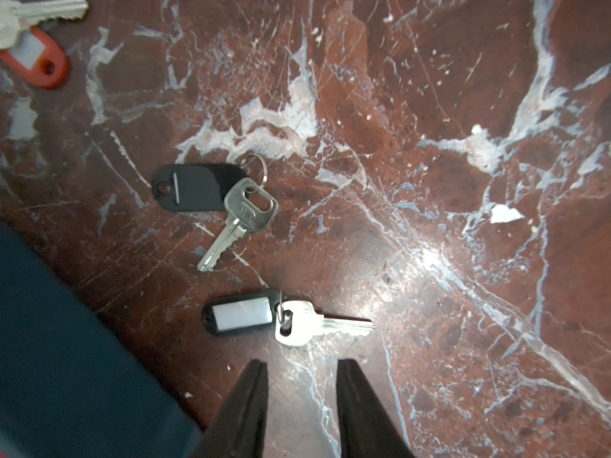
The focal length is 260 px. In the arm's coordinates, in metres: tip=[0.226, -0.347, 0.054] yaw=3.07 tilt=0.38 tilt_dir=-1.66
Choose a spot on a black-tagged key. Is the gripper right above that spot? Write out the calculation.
Black-tagged key: at (284, 321)
Going straight down, the gripper lands at: (300, 322)
Gap right in the picture ≈ -0.008 m
Gap up in the picture ≈ 0.000 m
Picture right, in the arm's axes = (cos(yaw), sin(yaw)) = (cos(3.07), sin(3.07)) = (-0.997, 0.072)
Picture up, in the arm's axes = (-sin(yaw), cos(yaw)) = (-0.072, -0.997)
Move = gap right · picture right + gap up · picture up = -0.008 · (-0.997, 0.072) + 0.000 · (-0.072, -0.997) = (0.008, -0.001) m
New position = tip + move = (0.226, -0.347) + (0.008, -0.001) = (0.234, -0.348) m
Distance to move = √(0.008² + (-0.001)²) = 0.008 m
Lined up (within 0.02 m)? 0.008 < 0.02, so yes
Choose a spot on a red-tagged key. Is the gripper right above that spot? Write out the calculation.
Red-tagged key: at (0, 29)
Going straight down, the gripper lands at: (300, 322)
Gap right in the picture ≈ -0.139 m
Gap up in the picture ≈ 0.134 m
Picture right, in the arm's axes = (cos(yaw), sin(yaw)) = (cos(3.07), sin(3.07)) = (-0.997, 0.072)
Picture up, in the arm's axes = (-sin(yaw), cos(yaw)) = (-0.072, -0.997)
Move = gap right · picture right + gap up · picture up = -0.139 · (-0.997, 0.072) + 0.134 · (-0.072, -0.997) = (0.129, -0.144) m
New position = tip + move = (0.226, -0.347) + (0.129, -0.144) = (0.355, -0.491) m
Distance to move = √(0.129² + (-0.144)²) = 0.193 m
Lined up (within 0.02 m)? 0.193 ≥ 0.02, so no
